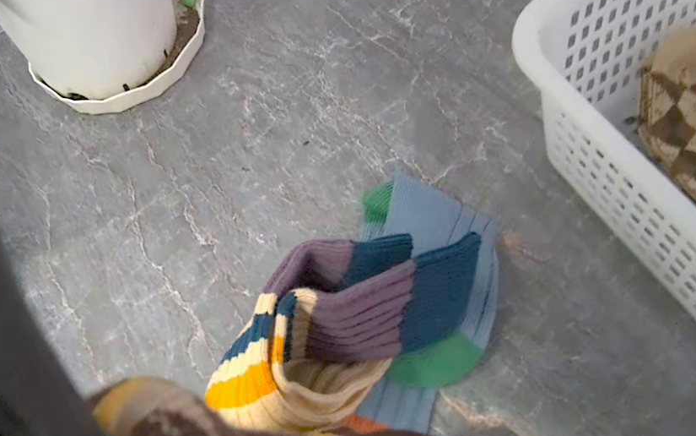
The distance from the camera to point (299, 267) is 36cm.
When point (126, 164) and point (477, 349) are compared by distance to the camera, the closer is point (477, 349).
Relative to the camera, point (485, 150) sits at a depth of 43cm.
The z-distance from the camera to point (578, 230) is 40cm.
